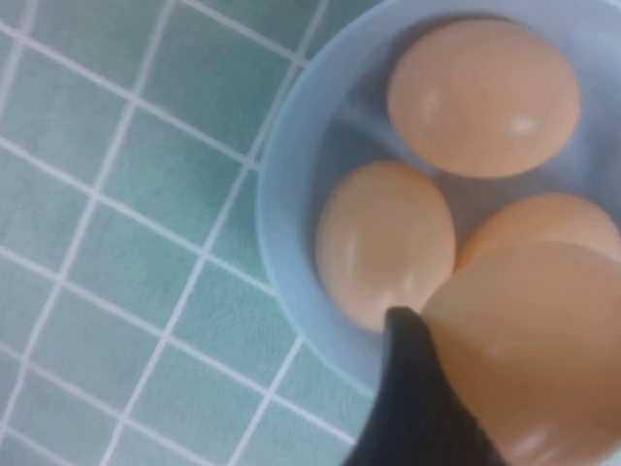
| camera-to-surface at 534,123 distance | 6.2 in |
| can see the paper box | no |
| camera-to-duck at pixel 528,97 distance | no duck in this image |
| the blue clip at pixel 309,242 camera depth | blue clip not found |
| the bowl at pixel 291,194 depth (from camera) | 7.3 in |
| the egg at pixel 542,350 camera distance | 4.0 in |
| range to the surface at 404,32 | 6.8 in |
